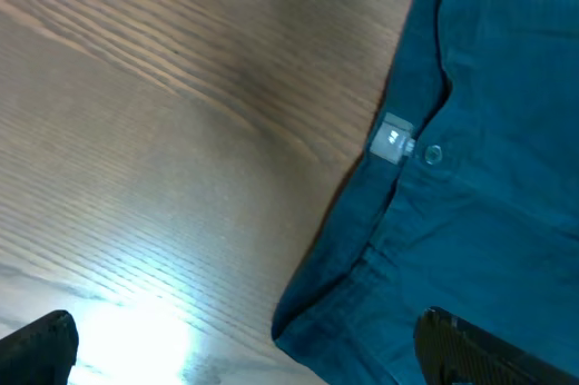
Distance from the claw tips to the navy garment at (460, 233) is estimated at 0.324 metres.
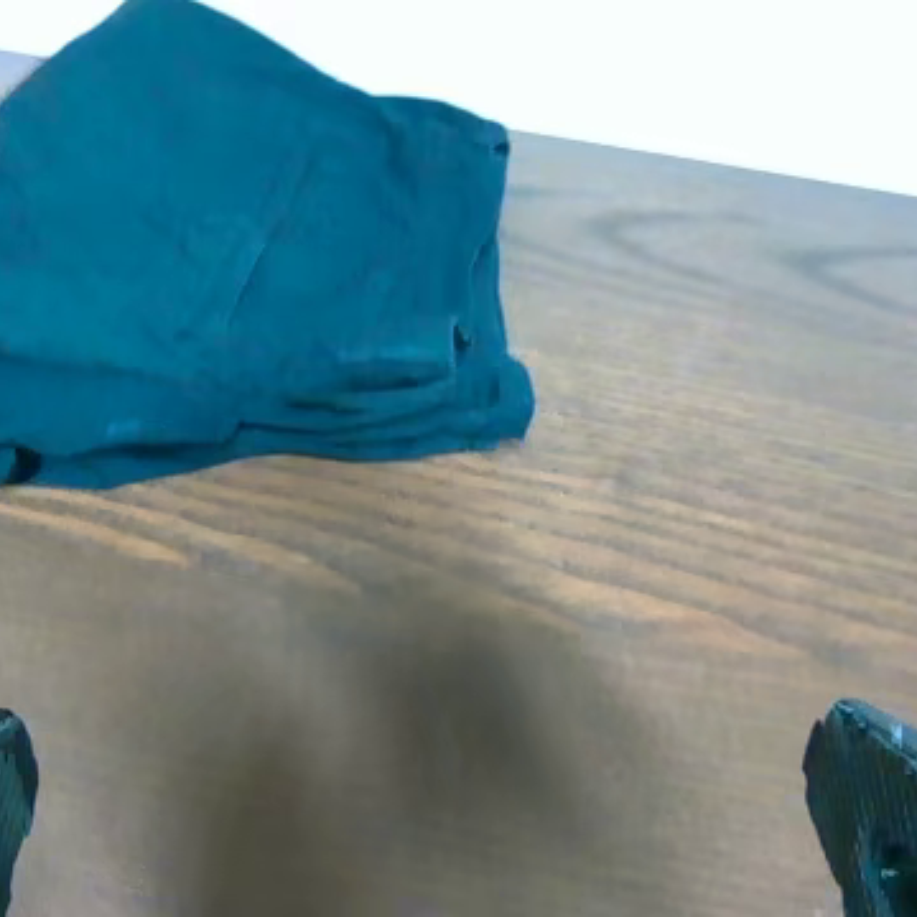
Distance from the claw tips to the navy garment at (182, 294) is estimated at 0.280 metres.
